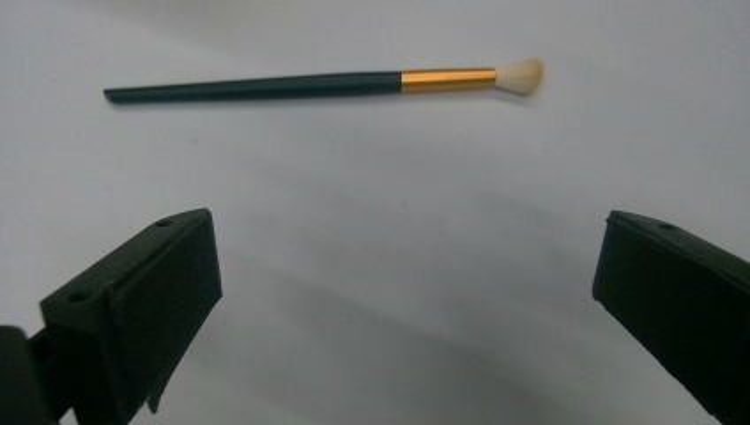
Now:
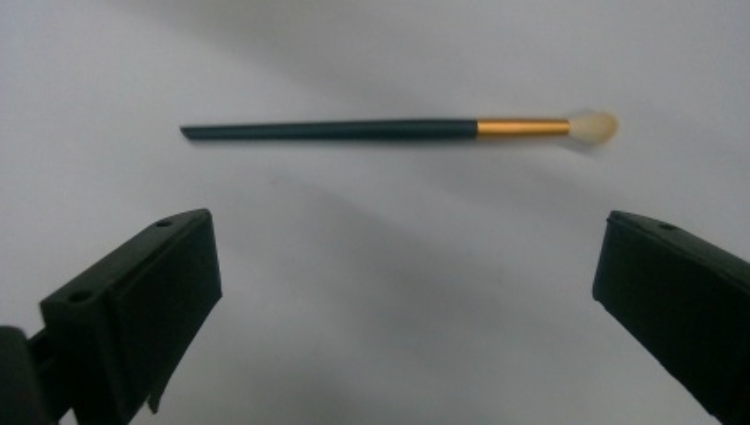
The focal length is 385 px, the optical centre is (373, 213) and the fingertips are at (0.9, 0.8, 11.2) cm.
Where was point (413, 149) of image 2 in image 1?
[338, 104]
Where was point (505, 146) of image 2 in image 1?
[433, 99]
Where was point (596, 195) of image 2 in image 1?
[540, 152]
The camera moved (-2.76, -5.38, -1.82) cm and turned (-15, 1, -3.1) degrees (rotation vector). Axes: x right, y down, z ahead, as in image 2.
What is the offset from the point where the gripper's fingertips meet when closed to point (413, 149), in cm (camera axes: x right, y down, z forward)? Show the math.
In image 1: (338, 104)
Lens distortion: small
Corrected for the turn = (338, 104) rotated by (15, -1, 3.1) degrees = (336, -19)
Disparity in y = -19 - 149 = -168 px
Pixels from centre = -19 - 213 = -232 px
Depth = (focal length × move down - pixels from centre × move ahead) / disparity = (385 × (-5.38) - (-232) × (-1.82)) / (-168) = (-2071.3 - 422.24) / (-168) = -2493.54 / (-168) = 14.8 cm
Right of the camera = (x - centre x) × depth / focal length = (413 - 373) × 14.8 / 385 = 1.5 cm
Down from the camera = (y - centre y) × depth / focal length = (149 - 213) × 14.8 / 385 = -2.5 cm
Offset = (right, down, depth) - fingertips = (1.5, -2.5, 14.8) - (0.9, 0.8, 11.2) = (0.6, -3.3, 3.6) cm
Between the fingers? no
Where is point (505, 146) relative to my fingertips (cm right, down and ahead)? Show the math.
In image 1: (433, 99)
Lens distortion: small
Corrected for the turn = (433, 99) rotated by (15, -1, 3.1) degrees = (443, -18)
Disparity in y = -18 - 146 = -164 px
Pixels from centre = -18 - 213 = -231 px
Depth = (focal length × move down - pixels from centre × move ahead) / disparity = (385 × (-5.38) - (-231) × (-1.82)) / (-164) = (-2071.3 - 420.42) / (-164) = -2491.72 / (-164) = 15.2 cm
Right of the camera = (x - centre x) × depth / focal length = (505 - 373) × 15.2 / 385 = 5.2 cm
Down from the camera = (y - centre y) × depth / focal length = (146 - 213) × 15.2 / 385 = -2.6 cm
Offset = (right, down, depth) - fingertips = (5.2, -2.6, 15.2) - (0.9, 0.8, 11.2) = (4.3, -3.4, 4.0) cm
Between the fingers? no
